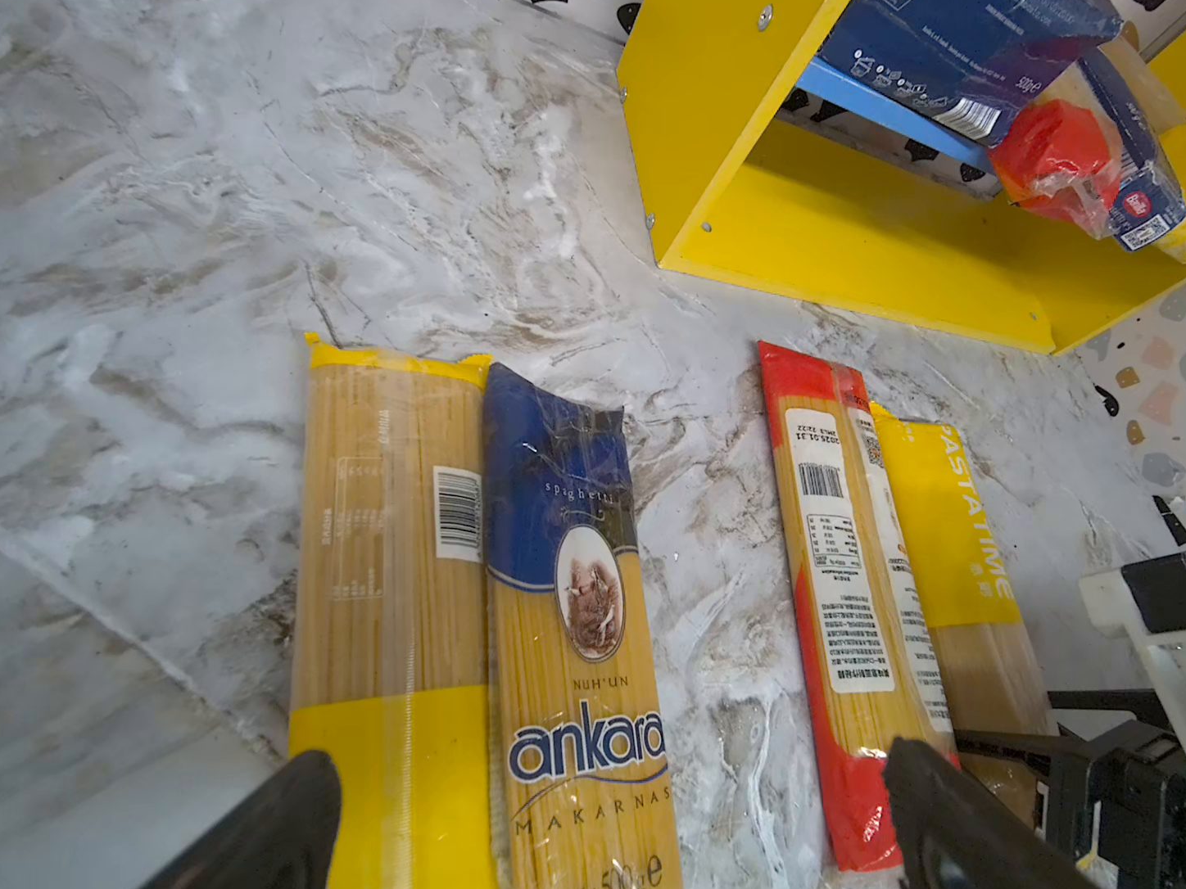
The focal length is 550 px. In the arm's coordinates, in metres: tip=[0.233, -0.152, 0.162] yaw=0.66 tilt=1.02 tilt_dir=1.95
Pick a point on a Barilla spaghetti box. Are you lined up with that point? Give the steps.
Barilla spaghetti box: pixel (962, 27)
Going straight down, the gripper lands at: (461, 790)
Offset right in the picture ≈ 0.166 m
Offset up in the picture ≈ 0.298 m
Picture right, in the arm's axes = (cos(yaw), sin(yaw)) = (cos(0.66), sin(0.66)) = (0.790, 0.613)
Picture up, in the arm's axes = (-sin(yaw), cos(yaw)) = (-0.613, 0.790)
Move = offset right × picture right + offset up × picture up = 0.166 × (0.790, 0.613) + 0.298 × (-0.613, 0.790) = (-0.052, 0.337) m
New position = tip + move = (0.233, -0.152) + (-0.052, 0.337) = (0.181, 0.185) m
Distance to move = √((-0.052)² + 0.337²) = 0.341 m
Lined up (within 0.02 m)? 0.341 ≥ 0.02, so no
